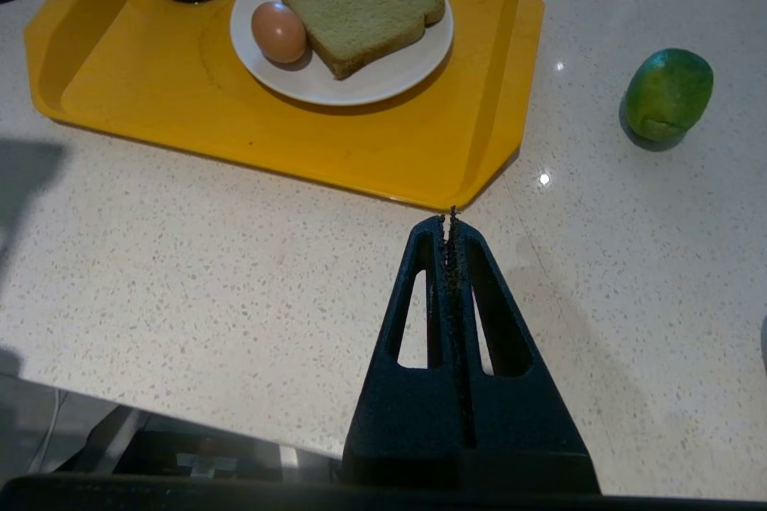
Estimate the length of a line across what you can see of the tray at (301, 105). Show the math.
True size ≈ 40.7 cm
Edges: (34, 105), (529, 105)
Size in the image = 529 - 34 = 495 px
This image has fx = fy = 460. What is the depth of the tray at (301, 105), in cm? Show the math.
Depth = focal length * true size / size in the image = 460 * 40.7 / 495 = 37.8 cm
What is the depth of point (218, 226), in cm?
35.2
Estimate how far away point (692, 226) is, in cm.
36.7
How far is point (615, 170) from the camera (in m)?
0.38
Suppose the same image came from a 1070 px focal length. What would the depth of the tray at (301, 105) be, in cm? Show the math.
Depth = focal length * true size / size in the image = 1070 * 40.7 / 495 = 88.0 cm
